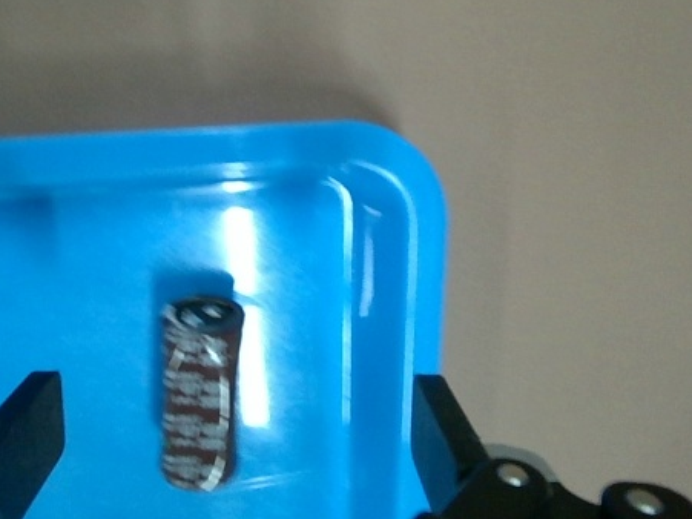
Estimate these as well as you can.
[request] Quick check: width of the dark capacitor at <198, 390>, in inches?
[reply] 0.9 in wide.
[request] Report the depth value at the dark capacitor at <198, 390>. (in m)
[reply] About 0.195 m.
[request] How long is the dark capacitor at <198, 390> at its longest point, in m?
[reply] Approximately 0.065 m.
